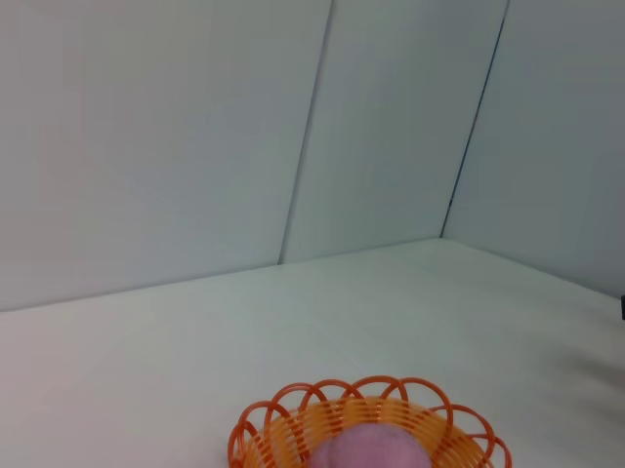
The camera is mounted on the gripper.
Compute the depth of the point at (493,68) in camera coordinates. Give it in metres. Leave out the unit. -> 0.931
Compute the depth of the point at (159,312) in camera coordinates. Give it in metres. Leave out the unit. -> 0.521
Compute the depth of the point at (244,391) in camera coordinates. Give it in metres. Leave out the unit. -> 0.425
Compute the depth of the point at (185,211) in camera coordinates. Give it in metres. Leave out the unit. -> 0.575
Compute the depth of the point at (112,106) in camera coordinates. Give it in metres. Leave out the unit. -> 0.484
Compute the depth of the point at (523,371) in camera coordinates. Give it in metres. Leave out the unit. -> 0.548
